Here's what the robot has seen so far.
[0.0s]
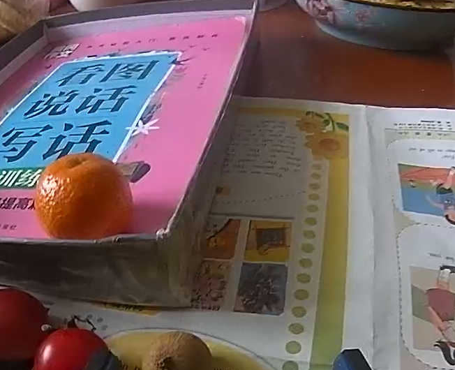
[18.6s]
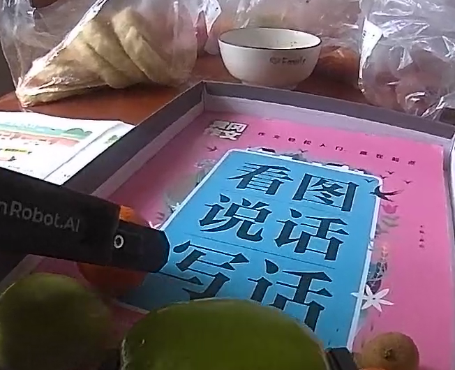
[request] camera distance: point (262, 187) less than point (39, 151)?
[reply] yes
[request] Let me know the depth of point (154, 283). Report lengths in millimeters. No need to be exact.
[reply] ~204 mm
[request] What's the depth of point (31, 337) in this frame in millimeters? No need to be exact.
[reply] ~136 mm
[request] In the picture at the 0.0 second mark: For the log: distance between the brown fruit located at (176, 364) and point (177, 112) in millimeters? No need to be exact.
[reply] ~171 mm
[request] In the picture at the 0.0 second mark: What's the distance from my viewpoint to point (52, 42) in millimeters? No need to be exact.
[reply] ~411 mm
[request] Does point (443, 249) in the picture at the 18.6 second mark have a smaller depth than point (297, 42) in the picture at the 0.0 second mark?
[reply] yes
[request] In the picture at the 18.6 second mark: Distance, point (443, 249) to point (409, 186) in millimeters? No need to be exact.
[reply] ~68 mm
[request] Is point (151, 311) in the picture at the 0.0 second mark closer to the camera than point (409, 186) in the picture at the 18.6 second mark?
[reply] yes
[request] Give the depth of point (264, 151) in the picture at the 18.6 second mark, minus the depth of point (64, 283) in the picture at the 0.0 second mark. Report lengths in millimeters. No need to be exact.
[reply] 165 mm
